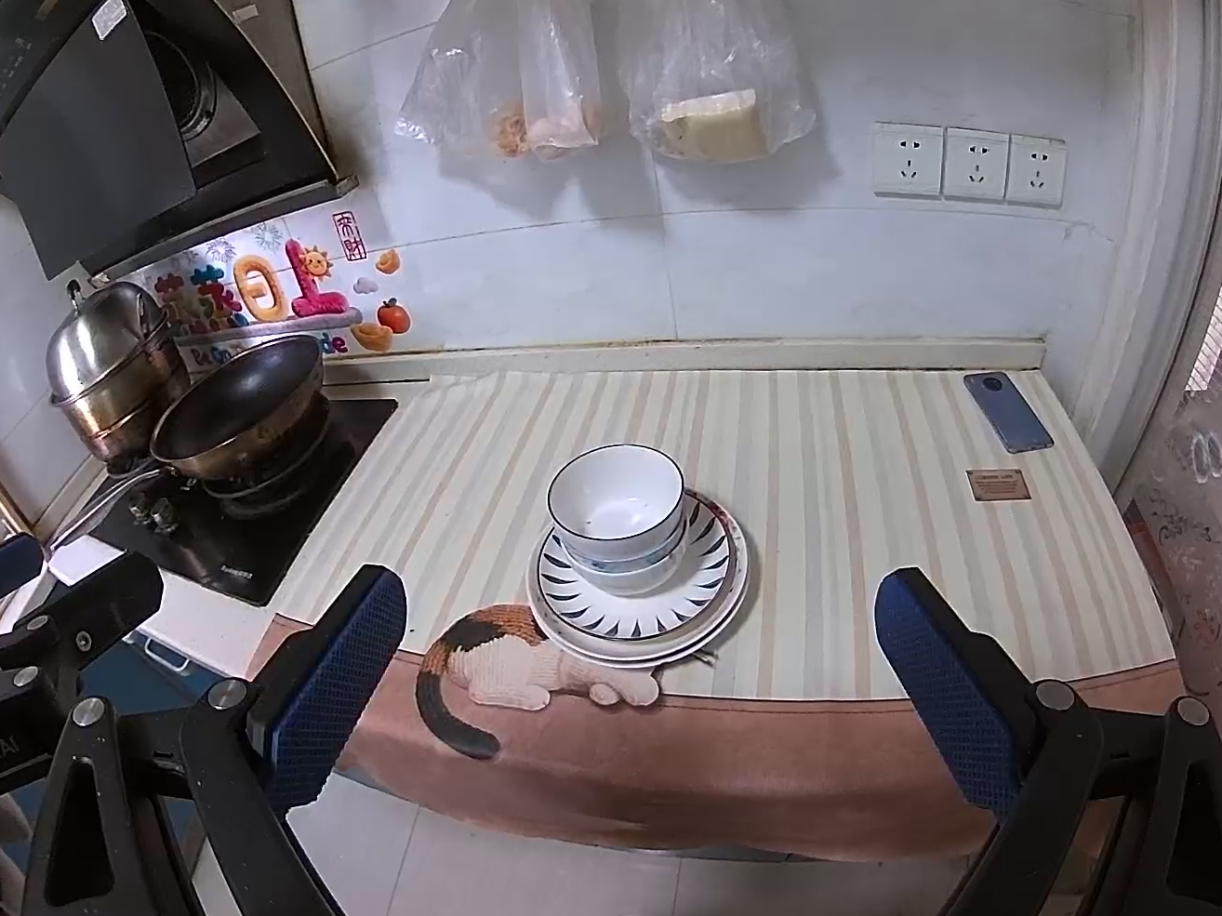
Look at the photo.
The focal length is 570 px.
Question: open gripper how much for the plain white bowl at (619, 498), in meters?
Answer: 0.112 meters

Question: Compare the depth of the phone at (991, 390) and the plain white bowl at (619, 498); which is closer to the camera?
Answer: The plain white bowl

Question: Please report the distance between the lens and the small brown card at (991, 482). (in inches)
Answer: 21.5 inches

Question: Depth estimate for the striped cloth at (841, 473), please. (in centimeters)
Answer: 60.5 centimeters

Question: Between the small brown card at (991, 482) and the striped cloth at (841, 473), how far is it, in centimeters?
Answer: 18.0 centimeters

